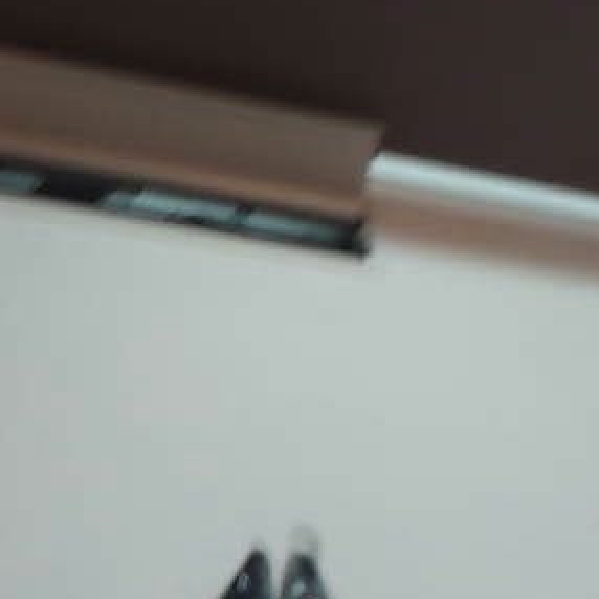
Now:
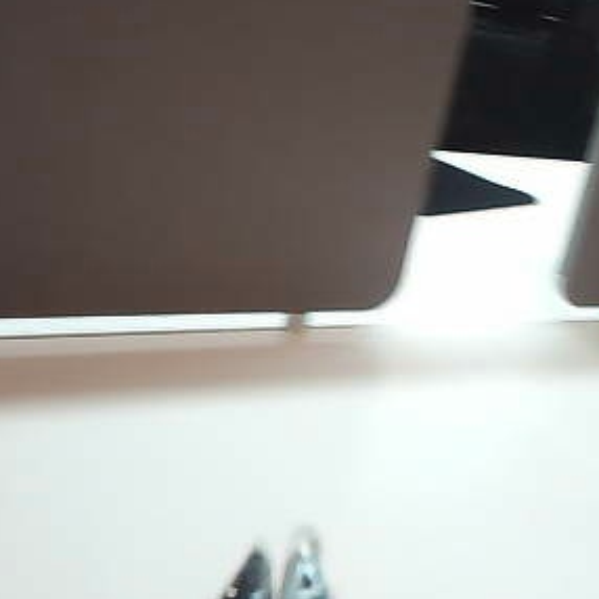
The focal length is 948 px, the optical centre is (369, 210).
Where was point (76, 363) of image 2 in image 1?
[504, 227]
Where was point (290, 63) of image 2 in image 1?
out of view
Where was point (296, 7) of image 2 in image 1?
out of view
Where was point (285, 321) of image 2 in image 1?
out of view
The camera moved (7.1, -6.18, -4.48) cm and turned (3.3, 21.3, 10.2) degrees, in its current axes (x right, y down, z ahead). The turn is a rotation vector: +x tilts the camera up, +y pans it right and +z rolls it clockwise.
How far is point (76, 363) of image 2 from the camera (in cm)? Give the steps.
Same point in image 1: (504, 227)
Lens distortion: small
Without the rotation = (504, 227) rotated by (-3.3, -21.3, -10.2) degrees = (154, 290)
Shift in x = 154 - 76 = 78 px
Pixels from centre = 154 - 369 = -215 px
Depth = (focal length · move right - pixels from centre · move ahead) / shift = (948 · 7.1 - (-215) · (-4.48)) / 78 = (6730.8 - 963.2) / 78 = 5767.6 / 78 = 73.9 cm
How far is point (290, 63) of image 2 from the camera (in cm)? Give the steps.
Same point in image 1: out of view, so can't triangulate
Depth by eye ≈ 76.9 cm
